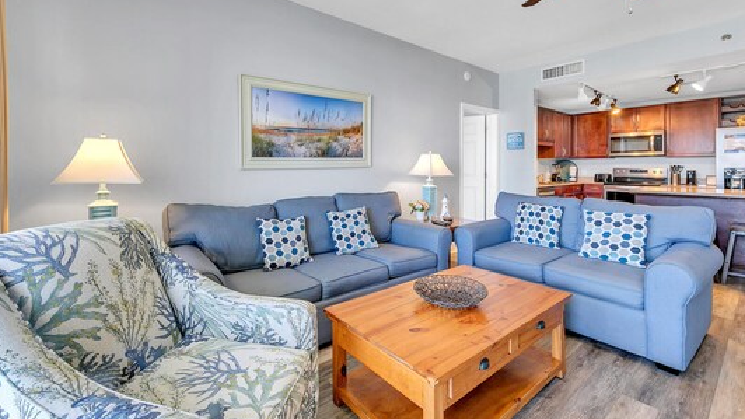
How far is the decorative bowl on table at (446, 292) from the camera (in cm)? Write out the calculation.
Opposite edges: (413, 290), (488, 293)
True span ≈ 38.9 cm
Span in the image = sqrt((488 - 413)^2 + (293 - 290)^2) = 75 px
Focal length ≈ 370 px
Depth = focal length * true span / span in the image = 370 * 38.9 / 75 = 191.9 cm
